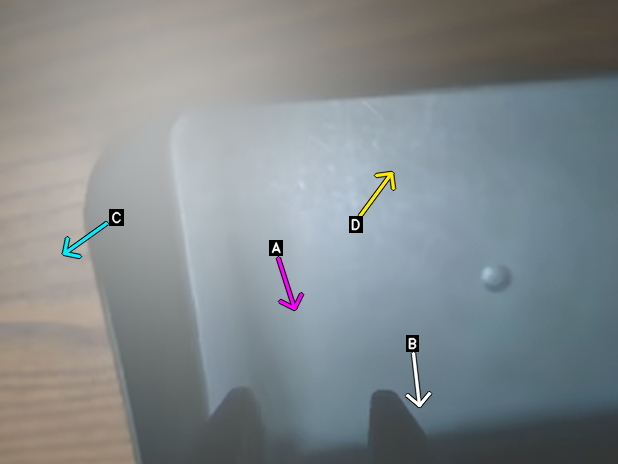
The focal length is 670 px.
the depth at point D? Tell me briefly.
Somewhere near 16.3 cm.
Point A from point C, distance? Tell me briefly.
~5.9 cm
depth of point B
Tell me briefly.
19.3 cm, roughly.
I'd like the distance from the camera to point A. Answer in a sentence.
Its depth is about 17.6 cm.
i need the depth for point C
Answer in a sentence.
The camera is 16.5 cm from point C.
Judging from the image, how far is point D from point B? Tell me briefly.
Estimated: 7.1 cm.
